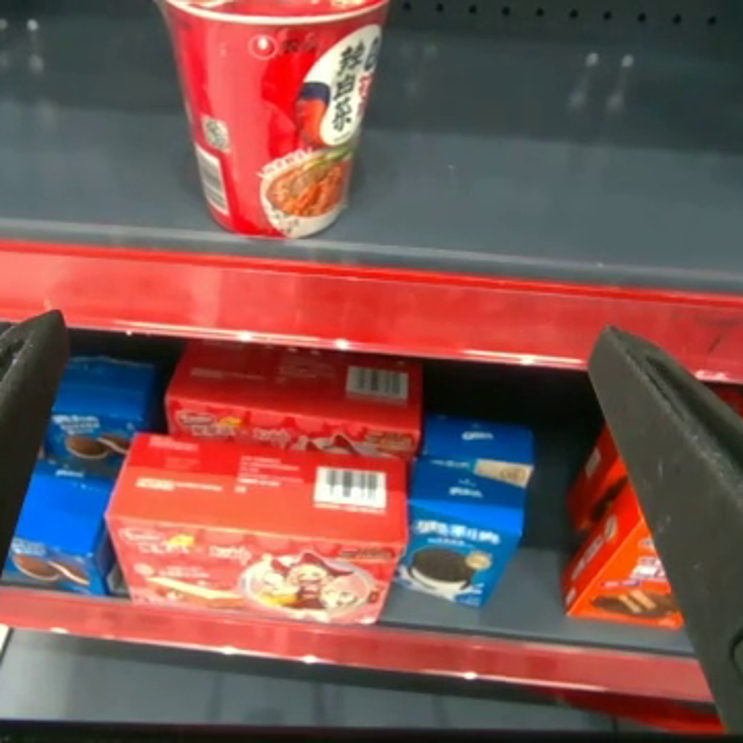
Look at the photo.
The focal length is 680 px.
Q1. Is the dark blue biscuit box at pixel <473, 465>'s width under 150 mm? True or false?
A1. true

